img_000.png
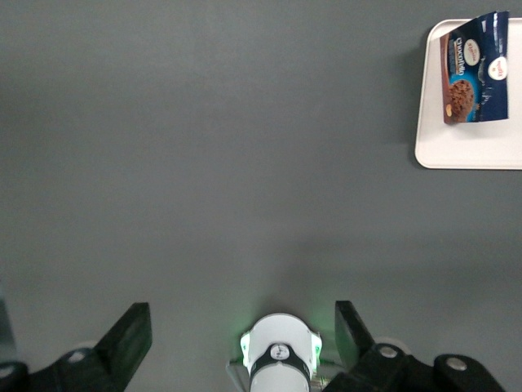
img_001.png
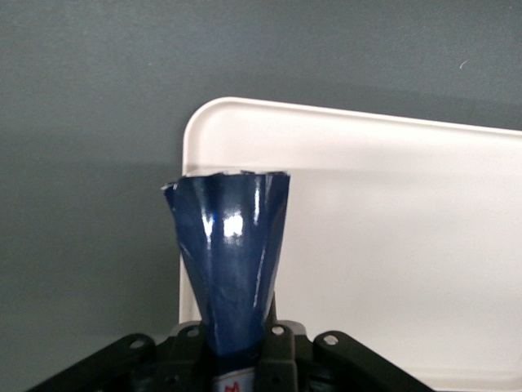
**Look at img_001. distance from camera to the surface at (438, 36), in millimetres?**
218mm.

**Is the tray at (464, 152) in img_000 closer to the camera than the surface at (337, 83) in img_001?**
No.

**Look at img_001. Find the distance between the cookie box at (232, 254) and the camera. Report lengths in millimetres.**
108mm.

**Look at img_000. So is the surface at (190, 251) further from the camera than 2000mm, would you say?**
No.

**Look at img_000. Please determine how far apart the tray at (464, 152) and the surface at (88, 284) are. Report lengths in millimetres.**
827mm.

